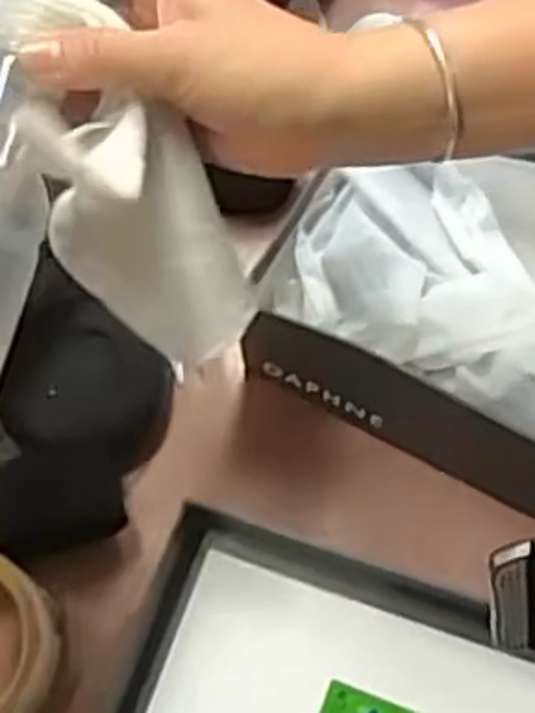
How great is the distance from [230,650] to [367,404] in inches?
5.59

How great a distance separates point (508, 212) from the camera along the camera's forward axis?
61.5cm

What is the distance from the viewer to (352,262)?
21.07 inches

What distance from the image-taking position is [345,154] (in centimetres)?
40.7

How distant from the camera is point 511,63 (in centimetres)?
38.1

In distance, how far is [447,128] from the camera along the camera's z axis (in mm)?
394

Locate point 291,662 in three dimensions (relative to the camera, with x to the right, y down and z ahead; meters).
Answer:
(0.013, 0.152, 0.543)

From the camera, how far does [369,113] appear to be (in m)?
0.388

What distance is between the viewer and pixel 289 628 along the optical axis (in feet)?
1.794

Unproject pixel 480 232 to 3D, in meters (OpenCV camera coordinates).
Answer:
(0.119, -0.070, 0.583)

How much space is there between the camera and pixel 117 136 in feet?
1.227

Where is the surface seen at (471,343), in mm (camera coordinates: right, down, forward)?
(100, -7, 517)

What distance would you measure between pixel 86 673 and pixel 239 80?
1.080 ft

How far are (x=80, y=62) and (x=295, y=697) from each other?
331 mm

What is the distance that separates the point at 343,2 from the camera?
0.705 meters

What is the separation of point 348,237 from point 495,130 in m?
0.158

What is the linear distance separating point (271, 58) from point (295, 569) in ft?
0.921
